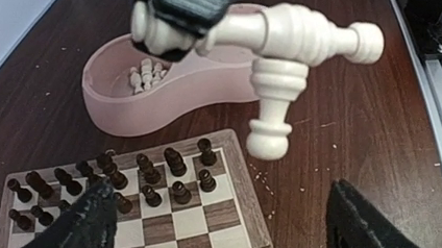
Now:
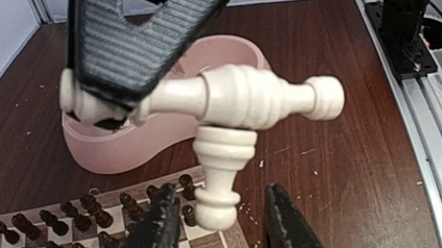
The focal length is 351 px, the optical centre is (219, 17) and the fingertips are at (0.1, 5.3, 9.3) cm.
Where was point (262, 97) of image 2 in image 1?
[314, 34]
